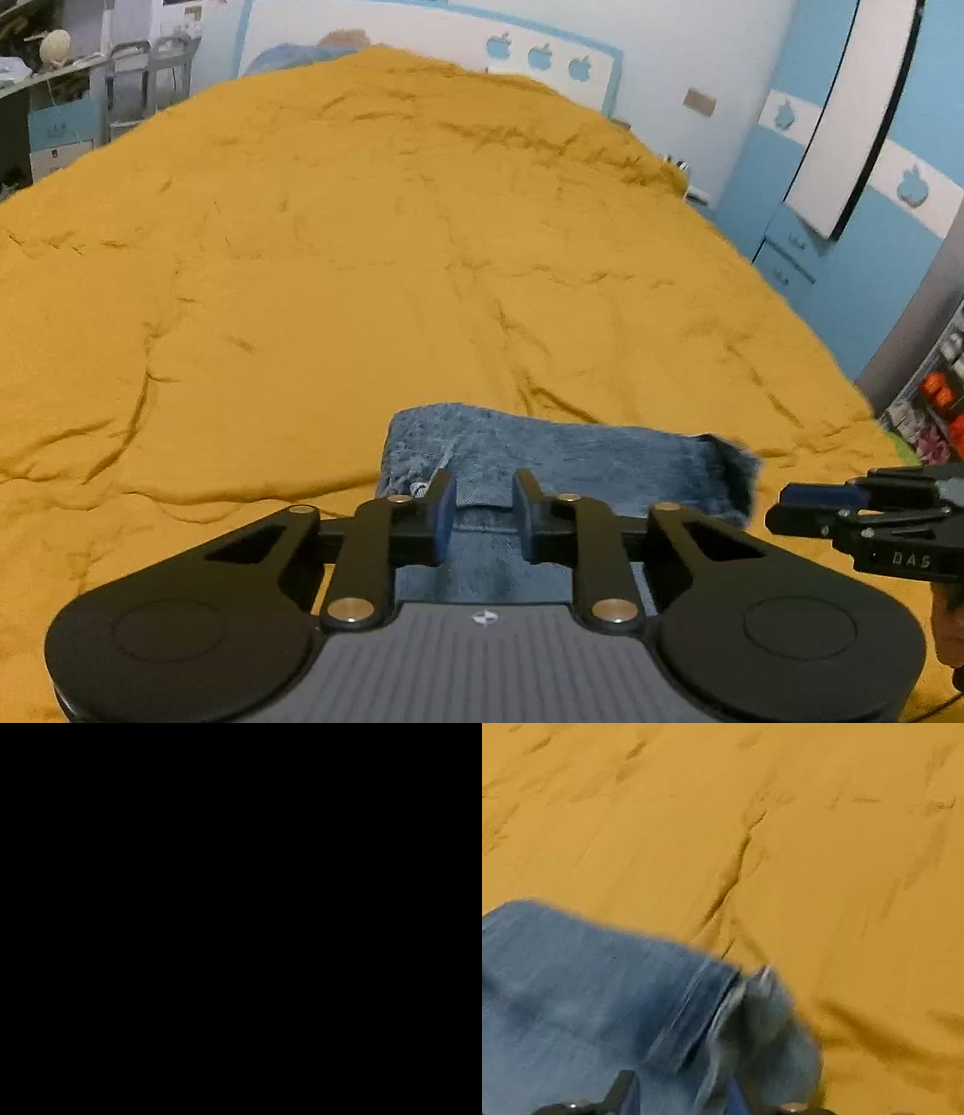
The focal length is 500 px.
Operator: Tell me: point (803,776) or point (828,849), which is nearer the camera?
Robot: point (828,849)
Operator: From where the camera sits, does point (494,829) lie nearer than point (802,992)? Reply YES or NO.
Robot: NO
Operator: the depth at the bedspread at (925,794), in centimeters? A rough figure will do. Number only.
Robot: 54
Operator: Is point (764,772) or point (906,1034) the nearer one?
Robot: point (906,1034)
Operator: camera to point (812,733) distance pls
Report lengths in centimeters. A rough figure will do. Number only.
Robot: 73
